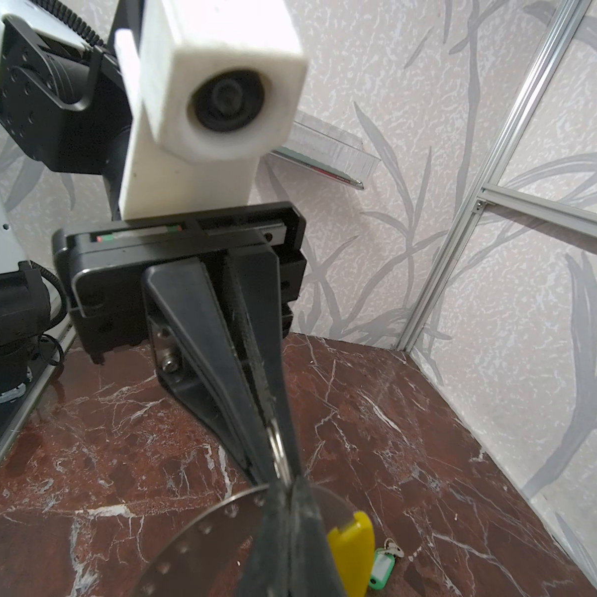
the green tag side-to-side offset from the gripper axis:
Right 11.3 cm
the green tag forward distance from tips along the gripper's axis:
14.6 cm
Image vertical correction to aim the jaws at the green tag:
Down
